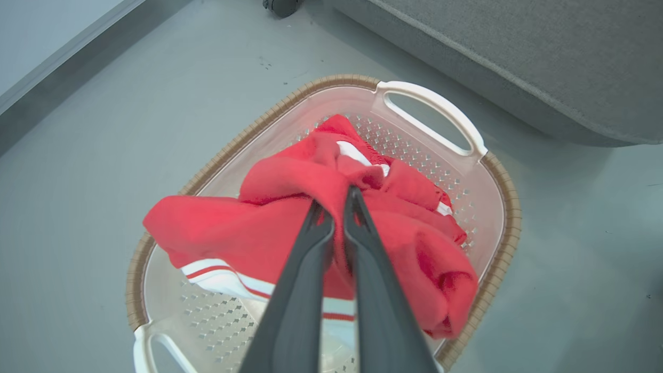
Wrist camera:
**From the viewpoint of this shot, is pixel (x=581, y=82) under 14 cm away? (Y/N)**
N.

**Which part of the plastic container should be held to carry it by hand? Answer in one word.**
Handles

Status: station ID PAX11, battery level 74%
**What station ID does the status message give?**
Station ID PAX11

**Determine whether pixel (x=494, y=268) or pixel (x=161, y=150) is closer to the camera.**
Pixel (x=494, y=268).

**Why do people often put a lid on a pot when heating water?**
A lid traps heat, so the water boils faster.

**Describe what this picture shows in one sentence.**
A dark two-fingered gripper is reaching down to a red and white piece of clothing in a pale laundry basket on a grey floor.

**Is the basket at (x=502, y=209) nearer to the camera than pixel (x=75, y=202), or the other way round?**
The basket at (x=502, y=209).

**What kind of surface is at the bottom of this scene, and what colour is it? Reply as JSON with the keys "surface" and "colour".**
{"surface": "floor", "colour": "grey"}

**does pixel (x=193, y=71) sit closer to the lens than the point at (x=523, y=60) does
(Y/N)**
N.

